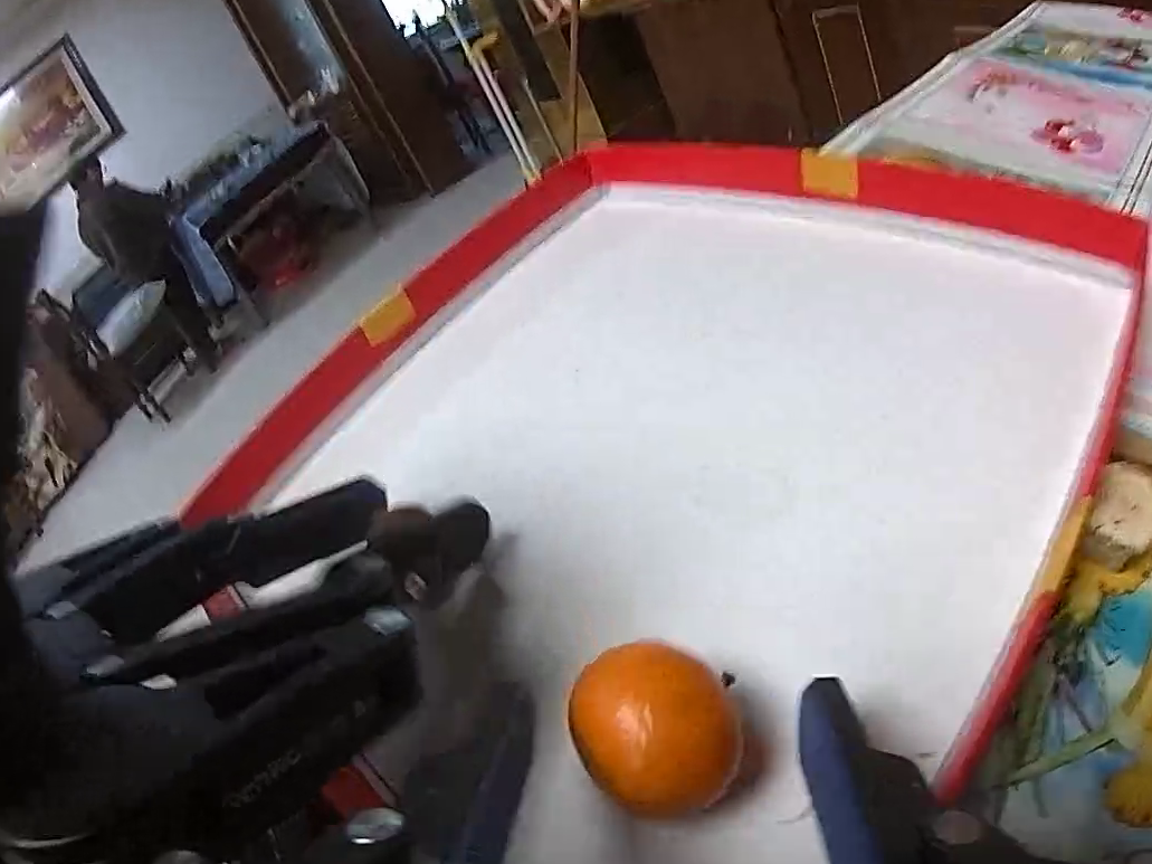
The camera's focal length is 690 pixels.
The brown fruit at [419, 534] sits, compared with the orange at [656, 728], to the left in the photo.
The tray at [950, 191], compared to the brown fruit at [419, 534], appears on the right side in the image.
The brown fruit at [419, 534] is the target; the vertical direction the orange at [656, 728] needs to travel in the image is up.
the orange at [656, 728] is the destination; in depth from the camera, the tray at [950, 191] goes closer
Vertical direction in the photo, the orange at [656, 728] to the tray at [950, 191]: up.
